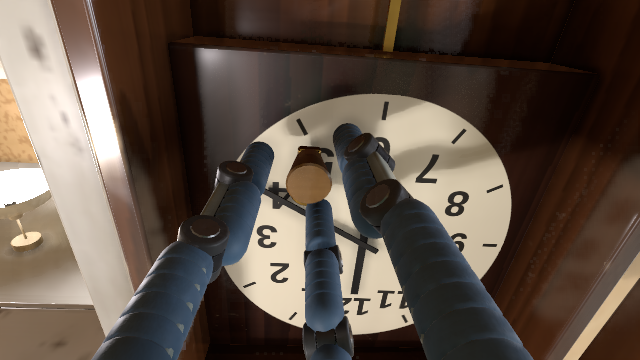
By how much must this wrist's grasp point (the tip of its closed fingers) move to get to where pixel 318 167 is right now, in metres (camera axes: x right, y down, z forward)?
(0.005, -0.006, -0.010)

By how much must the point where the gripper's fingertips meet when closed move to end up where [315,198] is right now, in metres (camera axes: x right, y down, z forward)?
(0.004, 0.010, -0.002)

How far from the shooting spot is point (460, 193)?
8.73 inches

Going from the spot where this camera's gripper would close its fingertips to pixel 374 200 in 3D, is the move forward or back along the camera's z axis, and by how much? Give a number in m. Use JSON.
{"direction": "back", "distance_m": 0.075}

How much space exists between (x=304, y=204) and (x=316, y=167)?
0.168 ft

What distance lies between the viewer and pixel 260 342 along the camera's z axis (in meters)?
0.293

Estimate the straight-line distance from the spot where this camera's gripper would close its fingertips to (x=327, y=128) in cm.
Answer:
4.4

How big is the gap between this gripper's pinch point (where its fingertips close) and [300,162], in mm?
11

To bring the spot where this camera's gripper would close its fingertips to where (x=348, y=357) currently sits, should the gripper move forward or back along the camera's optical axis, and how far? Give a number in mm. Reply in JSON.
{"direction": "back", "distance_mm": 52}

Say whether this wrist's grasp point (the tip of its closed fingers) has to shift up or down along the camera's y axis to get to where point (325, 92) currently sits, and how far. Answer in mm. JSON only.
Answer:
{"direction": "up", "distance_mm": 51}

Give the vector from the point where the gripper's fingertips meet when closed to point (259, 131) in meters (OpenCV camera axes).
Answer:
(-0.032, -0.030, 0.030)

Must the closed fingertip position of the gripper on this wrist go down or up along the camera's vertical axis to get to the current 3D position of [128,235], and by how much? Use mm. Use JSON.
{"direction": "down", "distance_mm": 28}

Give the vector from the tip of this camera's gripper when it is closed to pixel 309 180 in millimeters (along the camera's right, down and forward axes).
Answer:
(1, 1, -7)

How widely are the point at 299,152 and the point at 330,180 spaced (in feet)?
0.107

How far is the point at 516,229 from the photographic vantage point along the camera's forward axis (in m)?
0.239

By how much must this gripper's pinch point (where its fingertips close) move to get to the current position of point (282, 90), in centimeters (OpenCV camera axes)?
(-1.6, -5.2, 1.8)

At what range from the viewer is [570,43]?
0.211 m

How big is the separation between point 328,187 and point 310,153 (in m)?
0.023

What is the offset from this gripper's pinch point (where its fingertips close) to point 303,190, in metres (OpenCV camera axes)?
(-0.003, 0.006, -0.004)

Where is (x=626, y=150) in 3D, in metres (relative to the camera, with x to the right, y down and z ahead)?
(0.166, -0.016, 0.171)
